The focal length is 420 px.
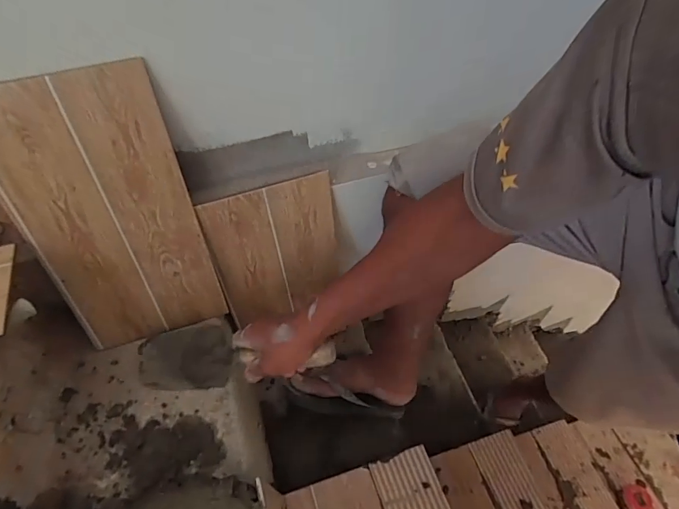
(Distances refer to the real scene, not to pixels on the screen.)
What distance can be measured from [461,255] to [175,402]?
1.508 ft

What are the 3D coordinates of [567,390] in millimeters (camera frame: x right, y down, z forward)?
(412, 247, 797)

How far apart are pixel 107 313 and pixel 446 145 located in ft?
1.78

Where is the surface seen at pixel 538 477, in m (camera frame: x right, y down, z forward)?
(0.495, 0.557, 1.100)

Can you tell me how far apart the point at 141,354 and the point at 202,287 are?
0.447 feet

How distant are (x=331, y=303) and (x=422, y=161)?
0.23m

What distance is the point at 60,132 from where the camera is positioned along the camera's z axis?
1.495 feet

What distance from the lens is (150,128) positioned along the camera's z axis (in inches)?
19.21

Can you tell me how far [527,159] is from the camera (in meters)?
0.32

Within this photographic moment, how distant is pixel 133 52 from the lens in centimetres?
43.8

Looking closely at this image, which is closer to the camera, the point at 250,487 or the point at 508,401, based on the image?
the point at 250,487

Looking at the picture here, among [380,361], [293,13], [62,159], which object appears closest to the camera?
[293,13]

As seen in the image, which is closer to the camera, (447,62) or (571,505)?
(447,62)

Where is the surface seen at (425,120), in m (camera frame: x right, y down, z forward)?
(0.131, -0.209, 0.655)

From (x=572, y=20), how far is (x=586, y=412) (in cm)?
63.9

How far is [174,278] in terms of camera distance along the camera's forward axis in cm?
61.4

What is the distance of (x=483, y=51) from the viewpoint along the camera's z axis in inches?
21.07

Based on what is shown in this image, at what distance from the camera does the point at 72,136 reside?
462mm

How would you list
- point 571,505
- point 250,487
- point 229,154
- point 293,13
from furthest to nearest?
point 571,505, point 229,154, point 250,487, point 293,13

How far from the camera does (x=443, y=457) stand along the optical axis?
931 millimetres

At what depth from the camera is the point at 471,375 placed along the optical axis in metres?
1.29

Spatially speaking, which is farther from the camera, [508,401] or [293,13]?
[508,401]

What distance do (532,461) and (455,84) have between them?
989mm
